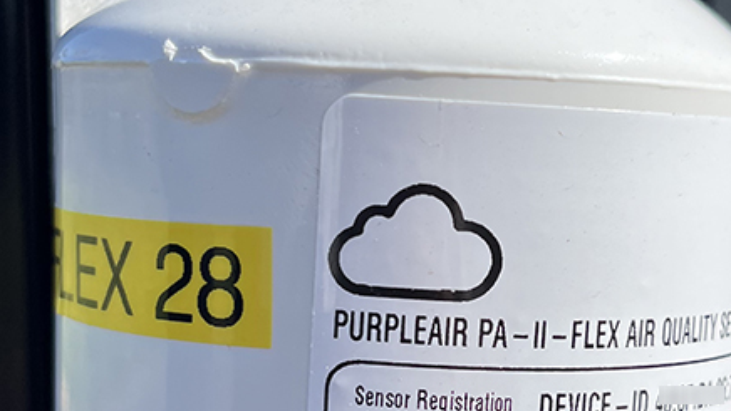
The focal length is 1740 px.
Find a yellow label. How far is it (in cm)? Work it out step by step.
Location: (165, 277)
Edges: (54, 260), (270, 296)
Apparent size = sqrt((270 - 54)^2 + (296 - 260)^2) = 219 px
Physical size: about 2.7 cm
Distance from the camera = focal length * physical size / apparent size = 1740 * 2.7 / 219 = 21.5 cm
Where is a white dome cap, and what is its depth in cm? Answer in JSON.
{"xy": [419, 2], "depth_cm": 20.9}
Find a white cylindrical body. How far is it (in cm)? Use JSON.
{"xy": [408, 275], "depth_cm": 20.7}
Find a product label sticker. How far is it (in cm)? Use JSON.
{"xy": [527, 363], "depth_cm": 20.9}
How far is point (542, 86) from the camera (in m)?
0.206
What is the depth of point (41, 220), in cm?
24.3
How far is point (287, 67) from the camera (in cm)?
20.6
